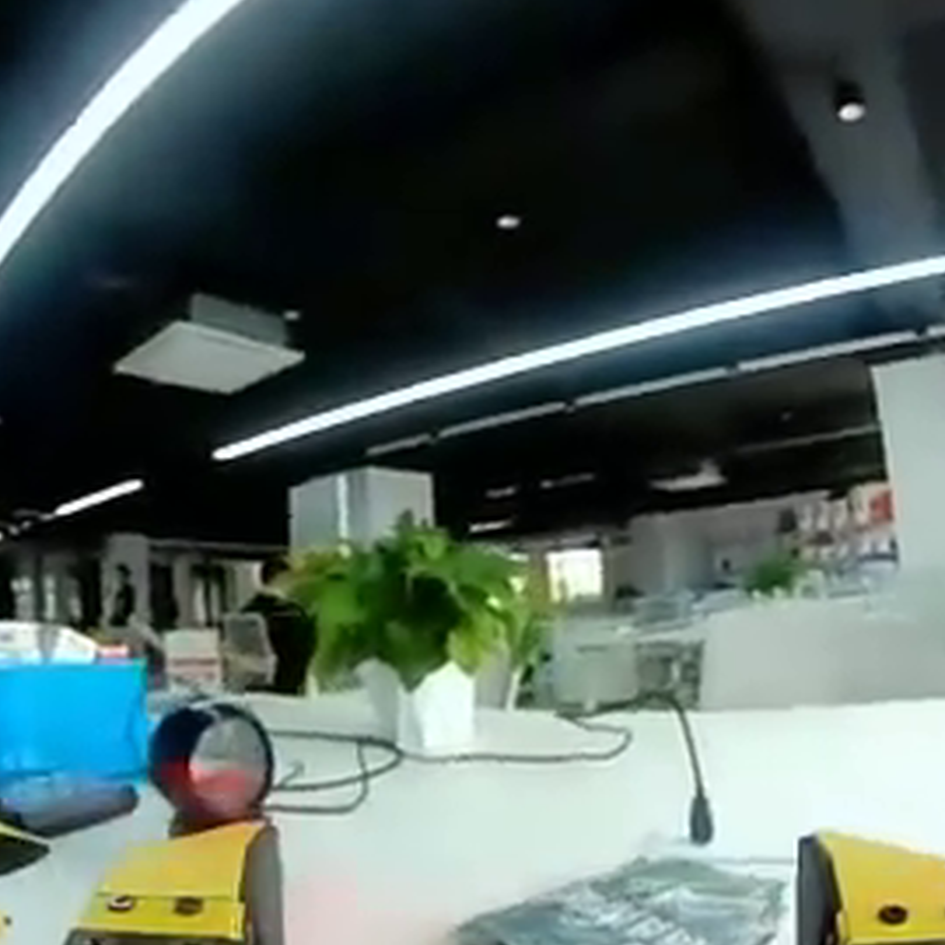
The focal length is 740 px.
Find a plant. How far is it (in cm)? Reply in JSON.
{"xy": [421, 600], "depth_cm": 91.5}
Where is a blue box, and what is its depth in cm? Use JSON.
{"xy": [22, 715], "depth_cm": 57.1}
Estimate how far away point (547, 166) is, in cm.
288.7
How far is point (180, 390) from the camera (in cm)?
460.4
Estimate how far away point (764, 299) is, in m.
3.90
